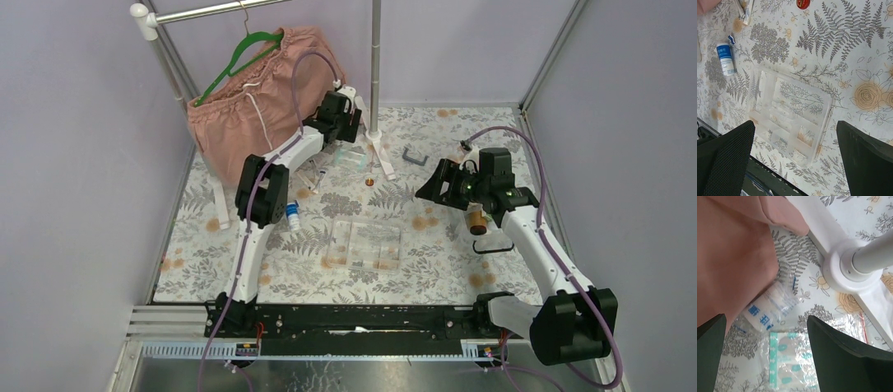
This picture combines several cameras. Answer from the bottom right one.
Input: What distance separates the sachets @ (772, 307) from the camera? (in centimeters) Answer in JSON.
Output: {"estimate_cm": 18.0}
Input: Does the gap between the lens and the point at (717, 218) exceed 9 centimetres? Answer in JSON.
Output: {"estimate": true}
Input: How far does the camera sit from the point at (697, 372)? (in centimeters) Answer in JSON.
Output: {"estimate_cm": 8.4}
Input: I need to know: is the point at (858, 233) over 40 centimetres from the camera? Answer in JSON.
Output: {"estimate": false}
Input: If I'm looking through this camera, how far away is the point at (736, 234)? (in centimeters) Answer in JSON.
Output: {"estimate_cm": 19.1}
